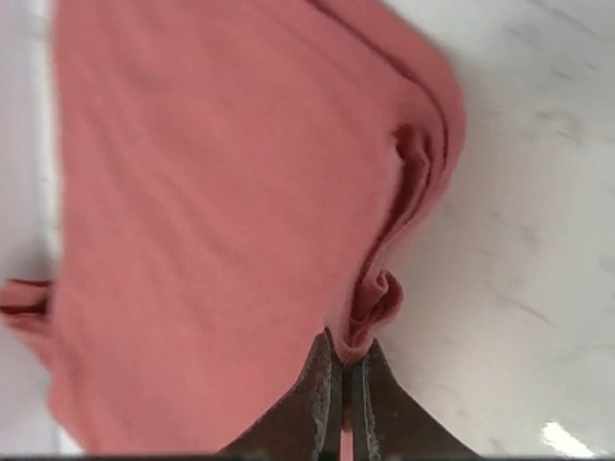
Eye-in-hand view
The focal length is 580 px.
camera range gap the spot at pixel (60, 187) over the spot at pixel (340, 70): 0.24 m
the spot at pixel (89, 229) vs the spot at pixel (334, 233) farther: the spot at pixel (89, 229)
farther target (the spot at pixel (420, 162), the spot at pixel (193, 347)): the spot at pixel (193, 347)
